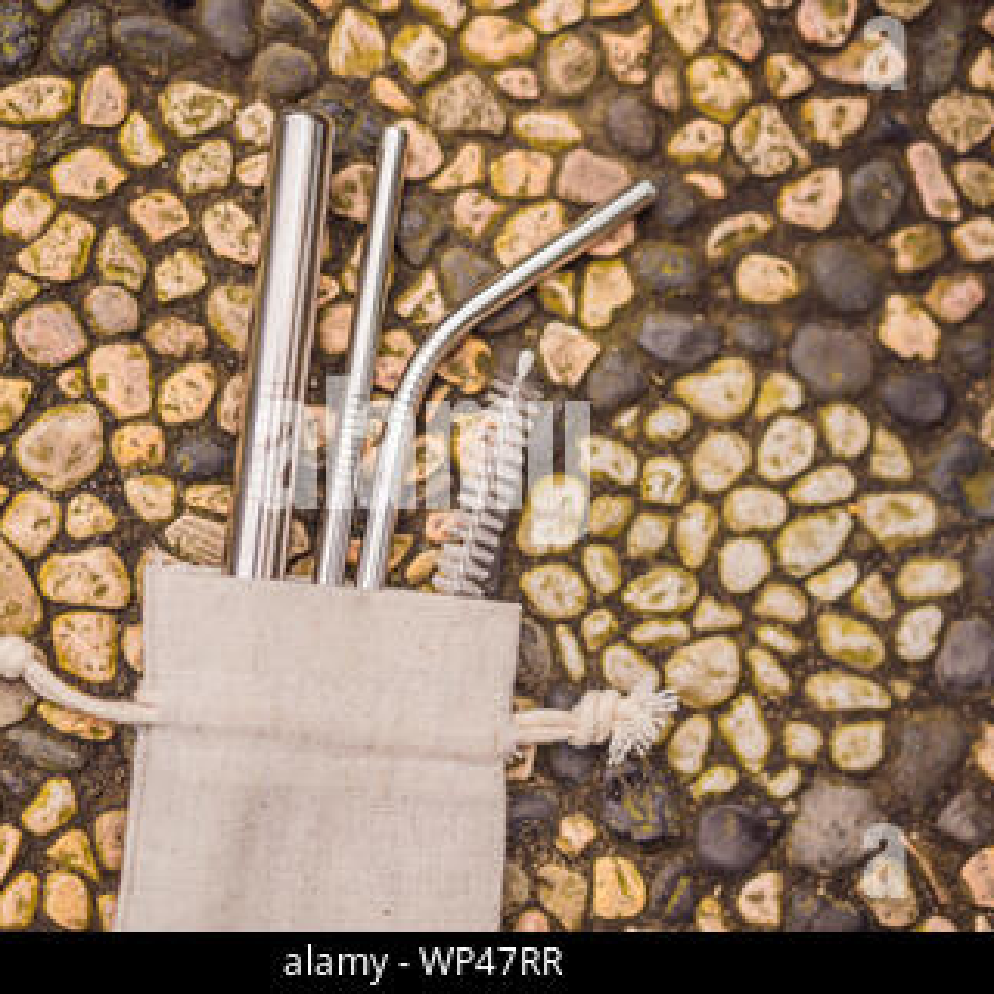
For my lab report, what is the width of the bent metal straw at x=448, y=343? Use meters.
0.006 meters.

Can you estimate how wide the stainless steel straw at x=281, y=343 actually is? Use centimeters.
1.3 centimeters.

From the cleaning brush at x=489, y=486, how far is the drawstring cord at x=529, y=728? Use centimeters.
5.7 centimeters.

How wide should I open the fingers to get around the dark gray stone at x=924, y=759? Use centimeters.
1.7 centimeters.

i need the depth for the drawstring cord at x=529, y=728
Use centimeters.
32.8 centimeters.

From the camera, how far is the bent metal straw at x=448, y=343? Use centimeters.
32.9 centimeters.

